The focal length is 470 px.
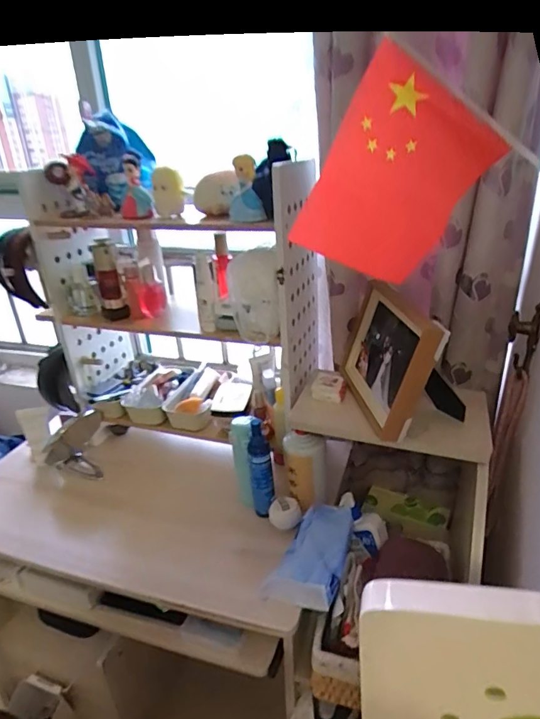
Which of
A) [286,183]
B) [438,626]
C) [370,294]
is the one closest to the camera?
[438,626]

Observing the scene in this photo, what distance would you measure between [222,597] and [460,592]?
0.41m

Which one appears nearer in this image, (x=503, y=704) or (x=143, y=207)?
(x=503, y=704)

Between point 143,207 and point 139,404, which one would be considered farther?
point 139,404

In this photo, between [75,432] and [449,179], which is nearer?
[449,179]

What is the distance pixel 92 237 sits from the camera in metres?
1.02

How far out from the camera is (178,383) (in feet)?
3.63

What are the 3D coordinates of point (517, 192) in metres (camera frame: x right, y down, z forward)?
(0.420, -0.284, 0.796)

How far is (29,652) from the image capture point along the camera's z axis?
107.7 centimetres

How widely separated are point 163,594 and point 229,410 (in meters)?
0.35

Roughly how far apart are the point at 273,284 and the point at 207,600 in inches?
20.74

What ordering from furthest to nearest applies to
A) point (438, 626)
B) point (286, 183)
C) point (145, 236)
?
1. point (145, 236)
2. point (286, 183)
3. point (438, 626)

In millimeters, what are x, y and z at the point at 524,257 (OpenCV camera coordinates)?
(483, -193, 884)

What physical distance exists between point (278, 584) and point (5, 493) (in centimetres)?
66.0

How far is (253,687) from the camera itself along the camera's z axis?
1.05 metres

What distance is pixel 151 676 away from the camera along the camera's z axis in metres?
1.07

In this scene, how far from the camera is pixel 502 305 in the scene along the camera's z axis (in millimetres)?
912

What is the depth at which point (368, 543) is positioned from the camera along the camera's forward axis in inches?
31.69

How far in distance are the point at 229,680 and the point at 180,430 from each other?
59.3cm

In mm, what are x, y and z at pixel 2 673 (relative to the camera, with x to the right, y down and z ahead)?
(-631, 741, 1099)

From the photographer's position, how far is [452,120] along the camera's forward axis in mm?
431

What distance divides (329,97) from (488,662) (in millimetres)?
811

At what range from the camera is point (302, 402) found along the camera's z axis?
834 millimetres
